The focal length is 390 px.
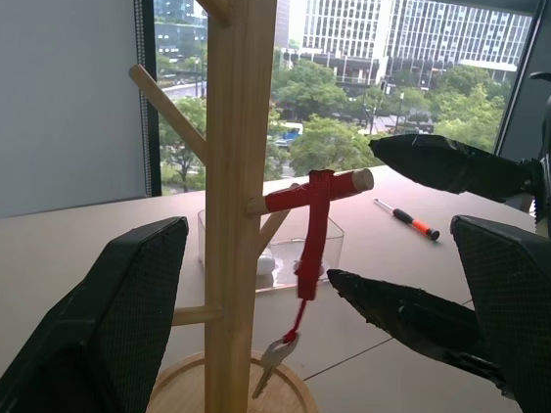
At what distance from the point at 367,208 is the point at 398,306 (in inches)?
20.06

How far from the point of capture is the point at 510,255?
7.6cm

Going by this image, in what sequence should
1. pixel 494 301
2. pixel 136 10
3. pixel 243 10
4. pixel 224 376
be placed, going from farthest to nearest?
1. pixel 136 10
2. pixel 224 376
3. pixel 243 10
4. pixel 494 301

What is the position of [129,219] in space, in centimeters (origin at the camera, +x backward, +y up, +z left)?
(-55.7, -1.9, 20.8)

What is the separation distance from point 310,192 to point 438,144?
0.07 metres

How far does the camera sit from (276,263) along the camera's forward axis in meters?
0.46

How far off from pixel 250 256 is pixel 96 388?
0.541 ft

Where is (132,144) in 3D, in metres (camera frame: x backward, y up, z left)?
(-0.798, 0.128, 0.293)

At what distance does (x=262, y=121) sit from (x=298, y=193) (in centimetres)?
4.0

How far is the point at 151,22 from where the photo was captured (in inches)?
29.56

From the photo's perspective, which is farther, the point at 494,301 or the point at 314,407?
the point at 314,407

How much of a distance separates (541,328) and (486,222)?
0.03 m

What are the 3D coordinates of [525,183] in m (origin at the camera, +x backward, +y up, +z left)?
(-0.187, 0.012, -0.125)

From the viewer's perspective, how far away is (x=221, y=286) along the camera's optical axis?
0.739 ft

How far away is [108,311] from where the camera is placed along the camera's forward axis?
0.206 ft

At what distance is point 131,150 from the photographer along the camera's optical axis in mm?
801

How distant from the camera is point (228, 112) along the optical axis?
0.18 metres

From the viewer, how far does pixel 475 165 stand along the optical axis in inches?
7.40

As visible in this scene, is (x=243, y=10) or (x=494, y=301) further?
(x=243, y=10)

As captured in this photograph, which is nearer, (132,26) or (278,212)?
(278,212)

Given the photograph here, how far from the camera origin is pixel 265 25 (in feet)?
0.57

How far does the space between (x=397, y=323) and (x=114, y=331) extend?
125 mm

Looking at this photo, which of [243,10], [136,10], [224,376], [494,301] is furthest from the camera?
[136,10]
